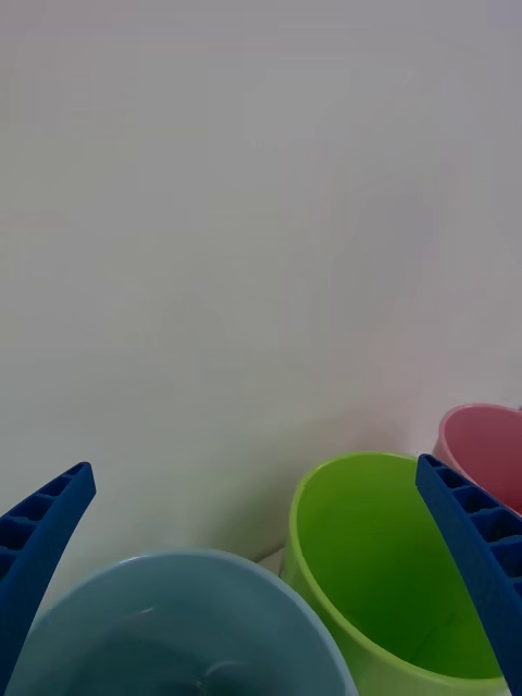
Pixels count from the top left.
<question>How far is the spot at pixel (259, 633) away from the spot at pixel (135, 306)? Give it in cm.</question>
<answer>21.6 cm.</answer>
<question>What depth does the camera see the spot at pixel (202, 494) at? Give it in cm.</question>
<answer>39.2 cm.</answer>
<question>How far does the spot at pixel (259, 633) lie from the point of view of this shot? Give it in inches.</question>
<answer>9.8 in.</answer>
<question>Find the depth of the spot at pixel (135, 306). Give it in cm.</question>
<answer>28.6 cm.</answer>
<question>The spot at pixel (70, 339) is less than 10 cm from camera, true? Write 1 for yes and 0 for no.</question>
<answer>0</answer>
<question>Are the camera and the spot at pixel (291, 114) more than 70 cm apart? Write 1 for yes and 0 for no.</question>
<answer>0</answer>
